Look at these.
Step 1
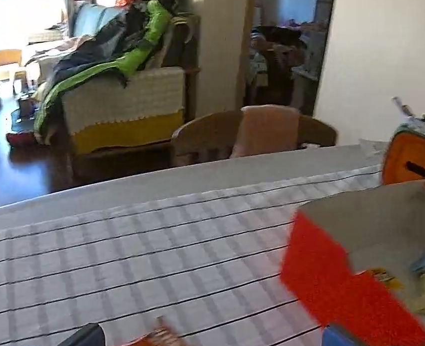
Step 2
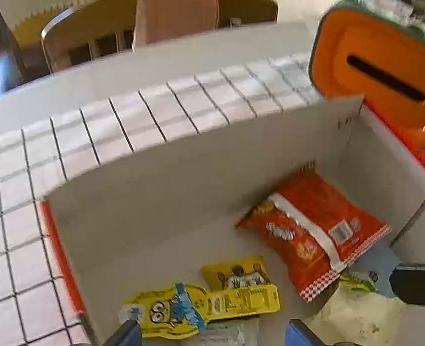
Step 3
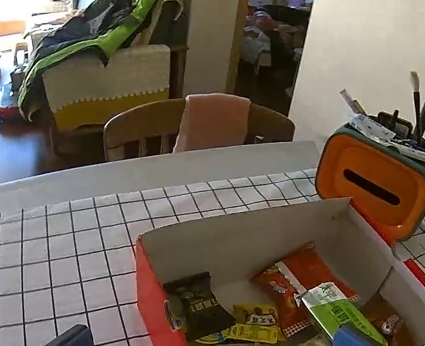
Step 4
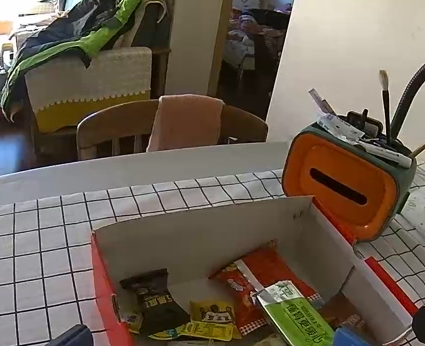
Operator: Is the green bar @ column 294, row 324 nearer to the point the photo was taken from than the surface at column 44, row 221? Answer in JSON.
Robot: {"estimate": true}
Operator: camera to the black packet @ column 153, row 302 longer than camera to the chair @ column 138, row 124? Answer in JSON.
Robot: {"estimate": false}
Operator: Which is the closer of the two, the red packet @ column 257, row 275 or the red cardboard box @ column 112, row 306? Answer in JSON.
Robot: {"estimate": "red cardboard box"}
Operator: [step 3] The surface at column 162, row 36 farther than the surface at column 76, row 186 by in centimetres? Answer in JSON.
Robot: {"estimate_cm": 143.6}
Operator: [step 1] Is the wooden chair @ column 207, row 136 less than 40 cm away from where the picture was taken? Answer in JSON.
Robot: {"estimate": false}
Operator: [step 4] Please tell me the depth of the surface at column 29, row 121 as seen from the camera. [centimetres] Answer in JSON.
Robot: {"estimate_cm": 187.0}
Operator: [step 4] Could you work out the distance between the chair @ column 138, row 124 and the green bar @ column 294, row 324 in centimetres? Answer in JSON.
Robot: {"estimate_cm": 63.2}
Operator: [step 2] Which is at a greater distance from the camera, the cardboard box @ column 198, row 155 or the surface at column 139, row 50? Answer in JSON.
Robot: {"estimate": "surface at column 139, row 50"}
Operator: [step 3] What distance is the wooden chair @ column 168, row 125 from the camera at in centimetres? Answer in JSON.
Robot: {"estimate_cm": 86.1}
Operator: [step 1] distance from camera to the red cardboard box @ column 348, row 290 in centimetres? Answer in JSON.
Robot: {"estimate_cm": 34.6}
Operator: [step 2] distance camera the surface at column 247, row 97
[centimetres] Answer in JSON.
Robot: {"estimate_cm": 46.4}
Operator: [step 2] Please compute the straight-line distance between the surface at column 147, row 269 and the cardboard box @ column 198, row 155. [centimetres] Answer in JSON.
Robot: {"estimate_cm": 10.5}
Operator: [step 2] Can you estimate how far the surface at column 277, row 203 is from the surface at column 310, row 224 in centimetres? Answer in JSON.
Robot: {"estimate_cm": 3.5}
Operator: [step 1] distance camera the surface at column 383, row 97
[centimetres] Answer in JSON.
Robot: {"estimate_cm": 115.1}
